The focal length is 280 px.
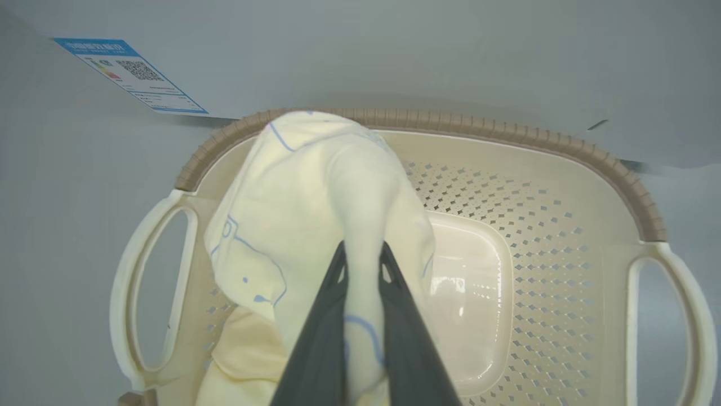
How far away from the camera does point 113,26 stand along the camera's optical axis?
18.3 centimetres

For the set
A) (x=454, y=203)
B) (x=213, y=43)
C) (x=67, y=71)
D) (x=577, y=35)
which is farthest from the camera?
(x=67, y=71)

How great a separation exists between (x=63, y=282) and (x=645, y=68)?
0.598m

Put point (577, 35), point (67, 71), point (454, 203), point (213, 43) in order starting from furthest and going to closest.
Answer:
point (67, 71) > point (454, 203) > point (213, 43) > point (577, 35)

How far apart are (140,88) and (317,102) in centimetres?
17.9

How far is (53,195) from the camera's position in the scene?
13.85 inches

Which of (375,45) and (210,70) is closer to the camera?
(375,45)

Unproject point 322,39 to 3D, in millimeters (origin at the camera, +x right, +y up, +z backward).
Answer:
(-23, 115, -175)

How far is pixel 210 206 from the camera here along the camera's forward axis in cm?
18.7

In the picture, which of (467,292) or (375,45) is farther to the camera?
(467,292)

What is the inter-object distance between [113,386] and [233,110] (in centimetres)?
33.9

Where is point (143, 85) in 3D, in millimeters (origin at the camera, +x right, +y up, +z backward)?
(-206, 128, -258)

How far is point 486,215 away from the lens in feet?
0.903

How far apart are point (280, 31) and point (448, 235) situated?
239 millimetres

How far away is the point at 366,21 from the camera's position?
0.157 metres

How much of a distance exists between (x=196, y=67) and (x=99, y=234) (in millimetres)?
268

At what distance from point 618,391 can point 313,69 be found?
0.289 m

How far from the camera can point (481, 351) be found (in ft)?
0.893

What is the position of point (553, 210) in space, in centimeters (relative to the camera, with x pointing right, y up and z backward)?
(15.0, 0.6, -20.8)

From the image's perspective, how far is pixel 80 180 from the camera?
353mm

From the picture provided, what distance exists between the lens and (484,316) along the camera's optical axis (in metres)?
0.282

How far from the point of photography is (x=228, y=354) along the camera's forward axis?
0.627 ft
